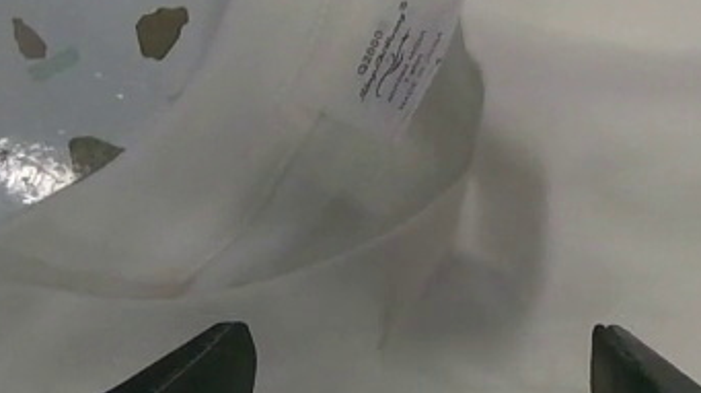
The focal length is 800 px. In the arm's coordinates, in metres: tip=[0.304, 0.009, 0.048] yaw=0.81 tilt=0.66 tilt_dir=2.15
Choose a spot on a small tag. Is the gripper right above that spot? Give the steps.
Small tag: at (383, 73)
Going straight down, the gripper lands at: (395, 280)
Gap right in the picture ≈ -0.002 m
Gap up in the picture ≈ 0.047 m
Picture right, in the arm's axes = (cos(yaw), sin(yaw)) = (cos(0.81), sin(0.81)) = (0.689, 0.724)
Picture up, in the arm's axes = (-sin(yaw), cos(yaw)) = (-0.724, 0.689)
Move = gap right × picture right + gap up × picture up = -0.002 × (0.689, 0.724) + 0.047 × (-0.724, 0.689) = (-0.035, 0.031) m
Goal = tip + move = (0.304, 0.009) + (-0.035, 0.031) = (0.269, 0.040) m
Length of the move = √((-0.035)² + 0.031²) = 0.047 m
Lined up (within 0.02 m)? 0.047 ≥ 0.02, so no
